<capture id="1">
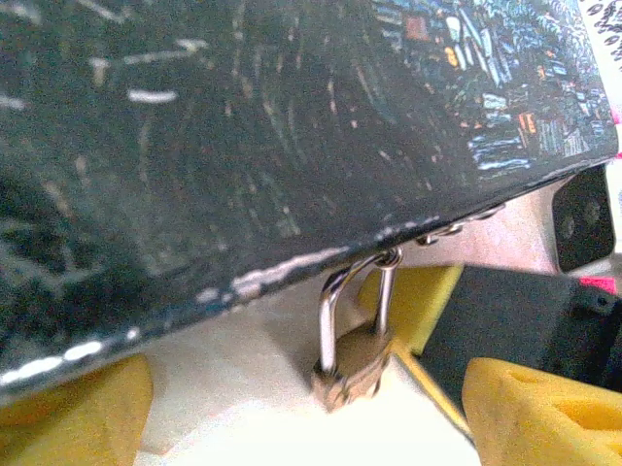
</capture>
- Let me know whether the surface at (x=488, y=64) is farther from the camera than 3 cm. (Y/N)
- Y
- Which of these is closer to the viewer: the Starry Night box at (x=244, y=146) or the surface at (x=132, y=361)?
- I'd say the Starry Night box at (x=244, y=146).
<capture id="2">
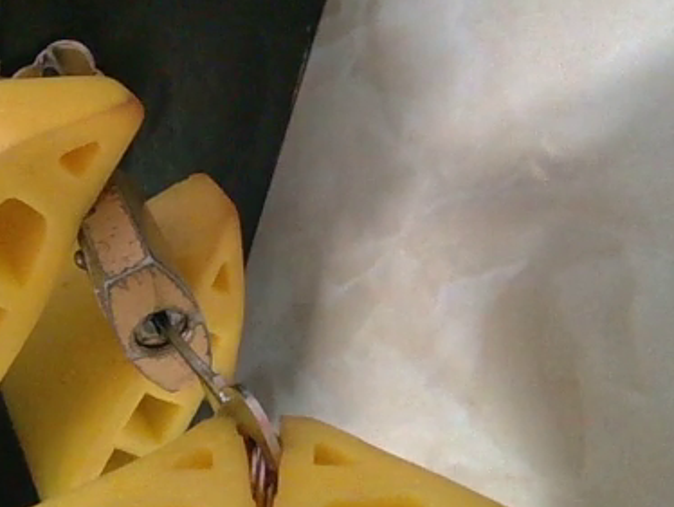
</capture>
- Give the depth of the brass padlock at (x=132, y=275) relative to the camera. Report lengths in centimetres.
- About 9.5 cm from the camera.
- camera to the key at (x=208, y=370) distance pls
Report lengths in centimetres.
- The camera is 10.9 cm from the key at (x=208, y=370).
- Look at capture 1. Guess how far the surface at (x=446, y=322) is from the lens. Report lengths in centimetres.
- About 12.2 cm.
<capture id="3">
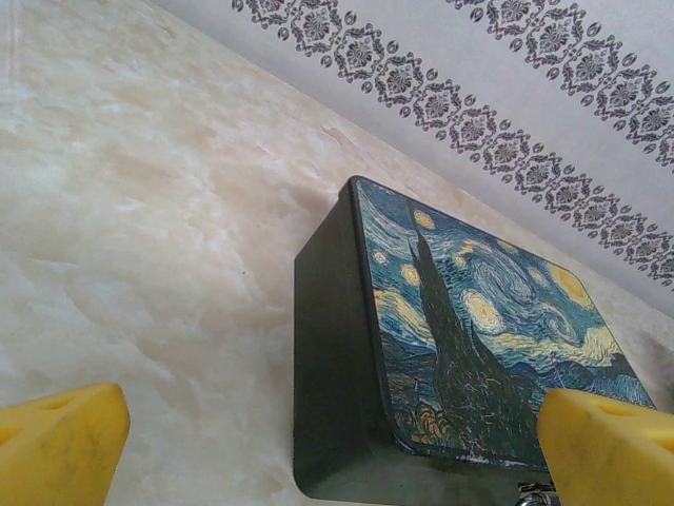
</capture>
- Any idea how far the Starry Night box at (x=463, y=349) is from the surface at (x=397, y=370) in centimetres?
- About 5.4 cm apart.
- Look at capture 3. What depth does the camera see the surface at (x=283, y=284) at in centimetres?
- Estimated at 30.1 cm.
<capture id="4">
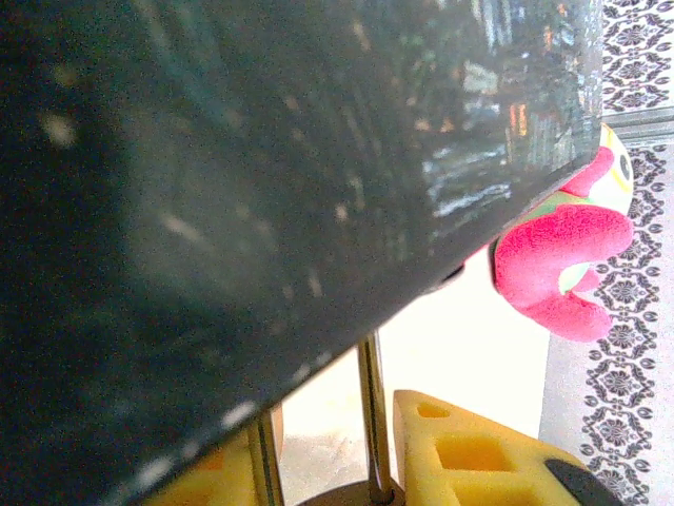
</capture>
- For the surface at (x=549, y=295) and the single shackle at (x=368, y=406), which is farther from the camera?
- I'd go with the surface at (x=549, y=295).
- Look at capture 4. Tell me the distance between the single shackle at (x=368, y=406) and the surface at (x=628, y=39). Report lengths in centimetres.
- ~58.8 cm
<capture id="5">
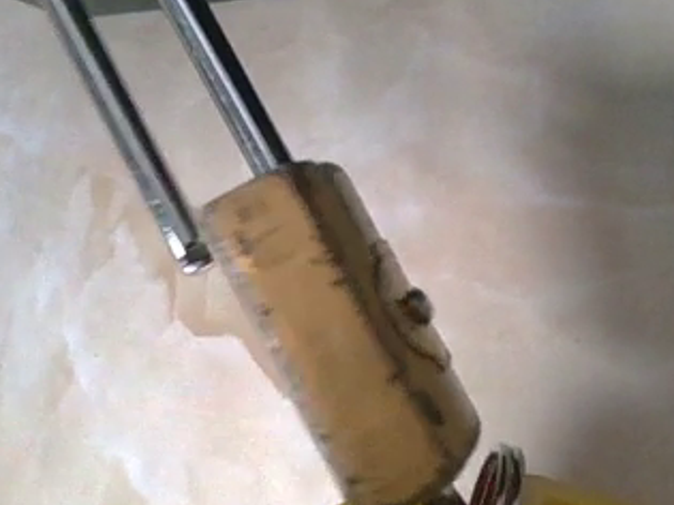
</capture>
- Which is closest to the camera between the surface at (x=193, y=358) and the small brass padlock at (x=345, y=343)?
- The small brass padlock at (x=345, y=343).
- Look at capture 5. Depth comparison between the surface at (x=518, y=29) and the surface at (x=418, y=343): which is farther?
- The surface at (x=518, y=29) is further.
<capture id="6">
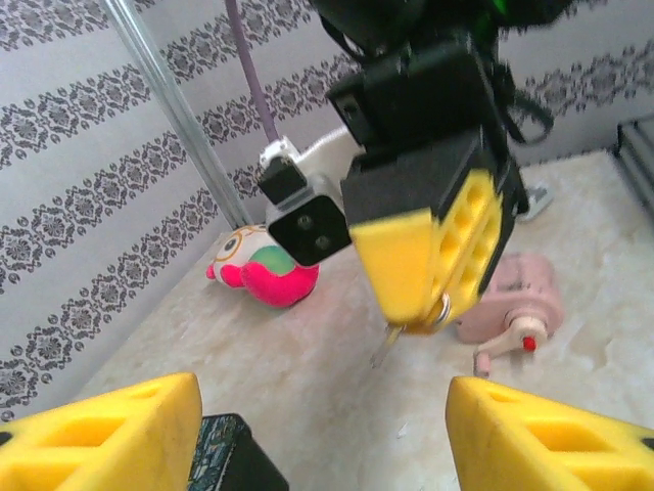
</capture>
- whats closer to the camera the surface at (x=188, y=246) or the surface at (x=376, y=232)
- The surface at (x=376, y=232) is nearer.
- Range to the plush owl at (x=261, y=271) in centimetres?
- Close to 49.1 cm.
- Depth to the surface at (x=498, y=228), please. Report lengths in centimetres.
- Looks like 16.2 cm.
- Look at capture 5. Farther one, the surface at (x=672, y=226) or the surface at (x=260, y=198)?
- The surface at (x=672, y=226) is the more distant one.
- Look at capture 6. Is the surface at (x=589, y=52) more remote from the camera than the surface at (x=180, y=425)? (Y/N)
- Y
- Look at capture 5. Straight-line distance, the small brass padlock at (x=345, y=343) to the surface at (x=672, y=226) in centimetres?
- Looks like 5.0 cm.
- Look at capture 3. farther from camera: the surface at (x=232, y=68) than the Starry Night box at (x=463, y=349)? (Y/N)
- Y
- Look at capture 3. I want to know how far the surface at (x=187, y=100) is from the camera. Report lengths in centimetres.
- Depth: 38.3 cm.
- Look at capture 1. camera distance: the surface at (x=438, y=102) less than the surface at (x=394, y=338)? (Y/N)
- Y
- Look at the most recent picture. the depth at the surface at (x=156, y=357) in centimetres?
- I'd estimate 56.8 cm.
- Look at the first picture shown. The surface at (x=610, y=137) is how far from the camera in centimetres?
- 11.8 cm from the camera.
